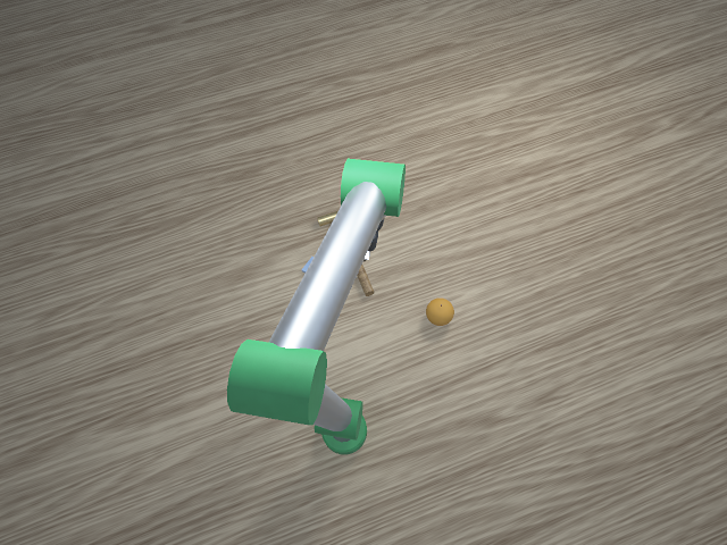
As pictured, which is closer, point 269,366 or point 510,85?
point 269,366

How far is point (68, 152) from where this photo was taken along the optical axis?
1.563 metres

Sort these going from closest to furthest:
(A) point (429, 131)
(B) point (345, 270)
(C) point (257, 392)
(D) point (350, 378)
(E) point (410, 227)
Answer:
(C) point (257, 392)
(B) point (345, 270)
(D) point (350, 378)
(E) point (410, 227)
(A) point (429, 131)

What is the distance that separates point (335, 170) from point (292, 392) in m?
1.086

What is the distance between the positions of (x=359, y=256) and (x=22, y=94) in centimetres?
172.9

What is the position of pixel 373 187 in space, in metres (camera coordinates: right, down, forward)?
(0.013, -0.115, 0.668)

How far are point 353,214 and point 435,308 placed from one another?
0.586 metres

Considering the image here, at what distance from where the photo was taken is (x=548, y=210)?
136.0cm

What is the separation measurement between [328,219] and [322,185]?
144 millimetres

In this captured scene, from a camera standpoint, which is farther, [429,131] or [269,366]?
[429,131]

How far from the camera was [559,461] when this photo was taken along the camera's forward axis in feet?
3.419

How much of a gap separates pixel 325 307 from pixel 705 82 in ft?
5.480

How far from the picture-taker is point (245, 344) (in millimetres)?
499

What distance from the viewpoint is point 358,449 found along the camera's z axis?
106.6 cm

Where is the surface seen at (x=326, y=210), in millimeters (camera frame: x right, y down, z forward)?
(-105, -177, 1399)

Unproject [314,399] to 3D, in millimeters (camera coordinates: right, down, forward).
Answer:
(-49, 126, 489)

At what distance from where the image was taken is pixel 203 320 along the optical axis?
124.7 centimetres

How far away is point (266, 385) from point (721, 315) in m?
1.195

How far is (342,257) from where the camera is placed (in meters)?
0.587

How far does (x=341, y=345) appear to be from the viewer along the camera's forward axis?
1195 mm

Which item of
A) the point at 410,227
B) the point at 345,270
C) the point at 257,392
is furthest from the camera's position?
the point at 410,227

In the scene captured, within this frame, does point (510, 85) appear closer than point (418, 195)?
No

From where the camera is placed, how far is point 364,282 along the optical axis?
125.0 centimetres
